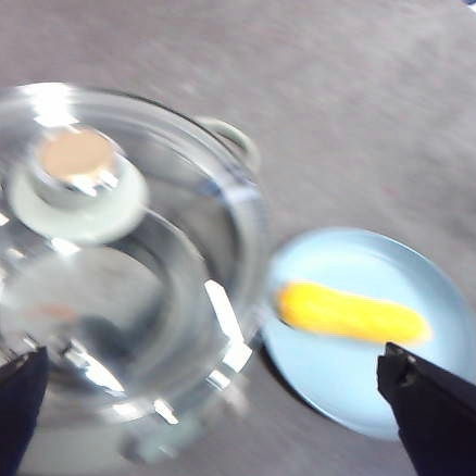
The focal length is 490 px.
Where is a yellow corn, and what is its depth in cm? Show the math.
Location: (310, 307)
Edge pixels: (276, 298), (430, 336)
Apparent size = sqrt((430 - 276)^2 + (336 - 298)^2) = 159 px
True size: about 14.6 cm
Depth = focal length * true size / apparent size = 490 * 14.6 / 159 = 45.0 cm
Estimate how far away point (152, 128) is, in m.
0.364
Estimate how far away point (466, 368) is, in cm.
42.8
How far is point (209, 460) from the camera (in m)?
0.373
